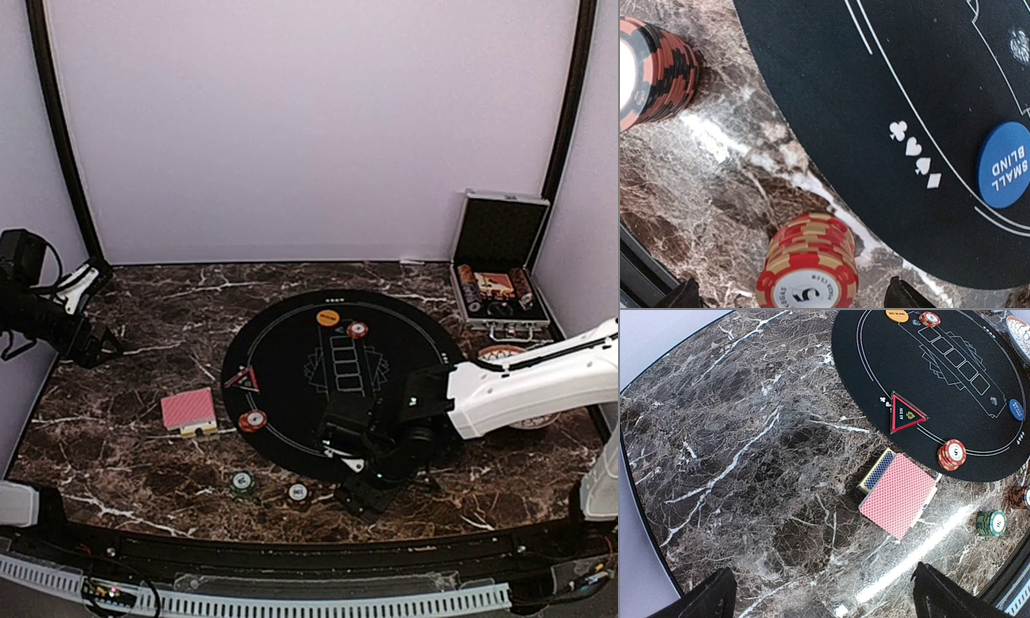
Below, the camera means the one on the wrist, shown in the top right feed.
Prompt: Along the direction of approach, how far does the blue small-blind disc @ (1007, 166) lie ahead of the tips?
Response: 3.7 cm

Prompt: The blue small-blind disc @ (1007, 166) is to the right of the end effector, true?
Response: yes

